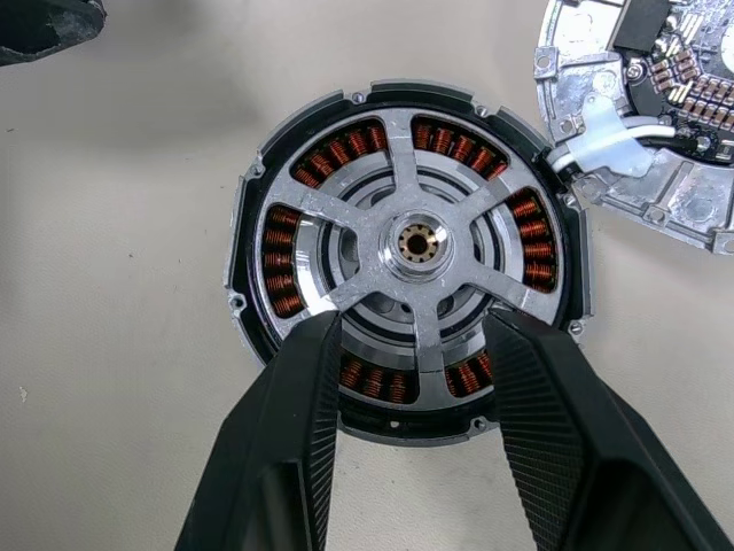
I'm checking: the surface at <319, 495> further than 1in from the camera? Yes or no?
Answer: yes
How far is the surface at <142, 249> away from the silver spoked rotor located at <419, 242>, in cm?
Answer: 8.3
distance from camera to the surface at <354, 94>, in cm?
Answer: 12.2
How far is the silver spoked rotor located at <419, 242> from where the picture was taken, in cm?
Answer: 11.5
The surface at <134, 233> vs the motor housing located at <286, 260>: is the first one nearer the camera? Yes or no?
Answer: no
